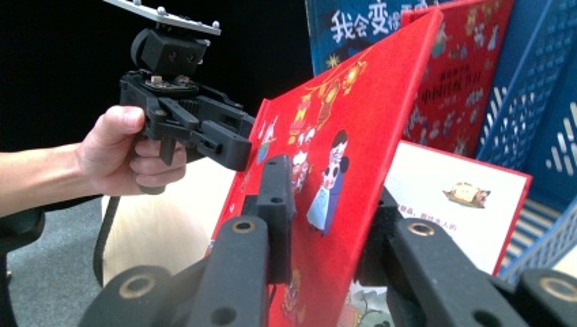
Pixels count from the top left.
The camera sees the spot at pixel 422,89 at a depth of 32 centimeters.
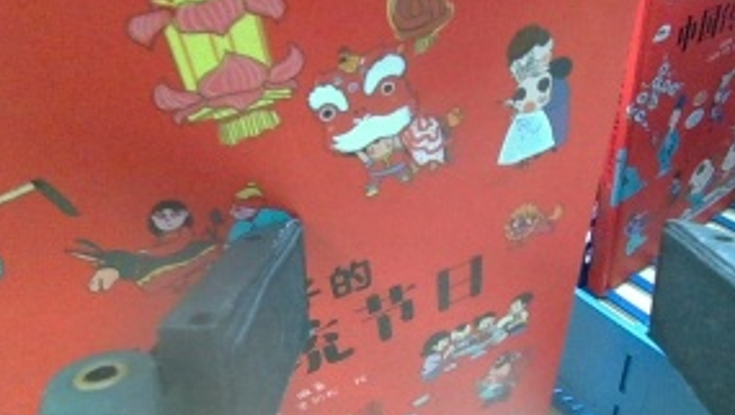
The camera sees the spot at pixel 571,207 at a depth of 16 centimeters.
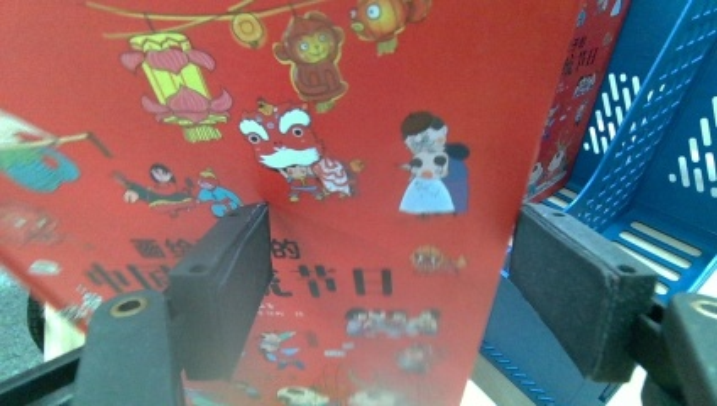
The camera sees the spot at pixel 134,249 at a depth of 13 centimeters.
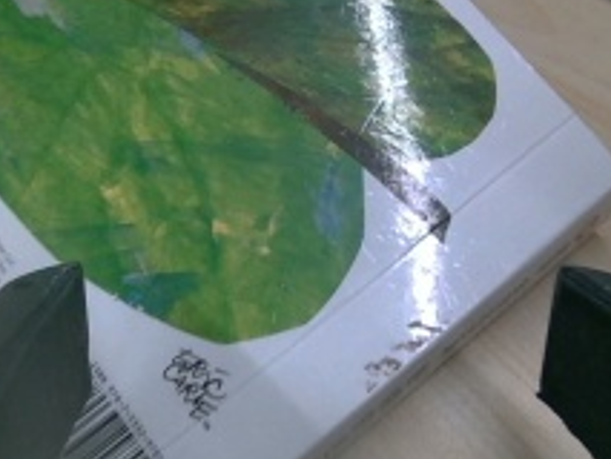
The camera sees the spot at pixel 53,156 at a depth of 12 centimeters.
